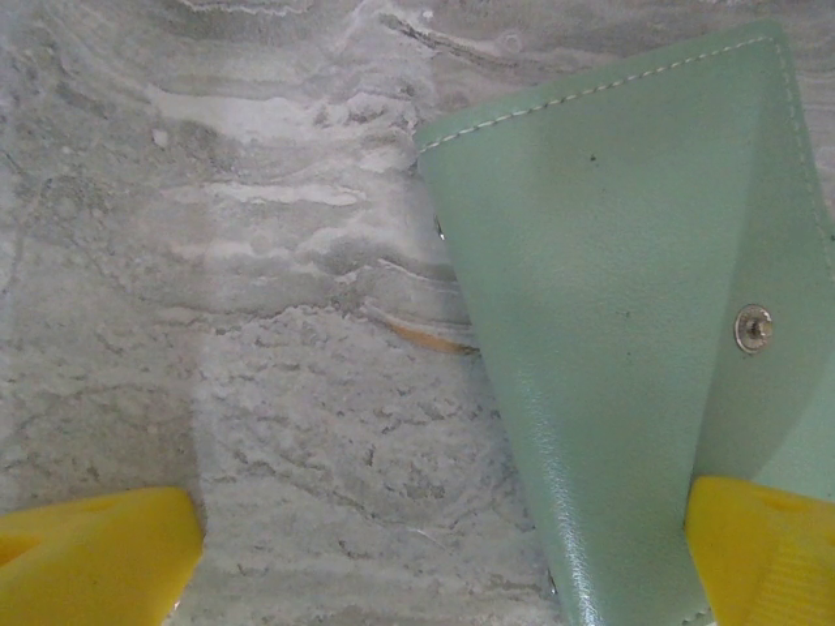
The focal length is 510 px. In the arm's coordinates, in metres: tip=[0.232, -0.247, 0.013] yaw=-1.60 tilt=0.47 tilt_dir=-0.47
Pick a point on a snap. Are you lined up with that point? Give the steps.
Snap: pixel (753, 327)
Spot straight below the gripper: (423, 492)
Gap right in the picture: about 0.055 m
Gap up in the picture: about 0.032 m
Picture right, in the arm's axes = (cos(yaw), sin(yaw)) = (cos(-1.60), sin(-1.60)) = (-0.029, -1.000)
Picture up, in the arm's axes = (-sin(yaw), cos(yaw)) = (1.000, -0.029)
Move = gap right * picture right + gap up * picture up = 0.055 * (-0.029, -1.000) + 0.032 * (1.000, -0.029) = (0.030, -0.056) m
New position = tip + move = (0.232, -0.247) + (0.030, -0.056) = (0.262, -0.303) m
Length of the move = sqrt(0.030^2 + (-0.056)^2) = 0.064 m
Lined up (within 0.02 m)? 0.064 >= 0.02, so no
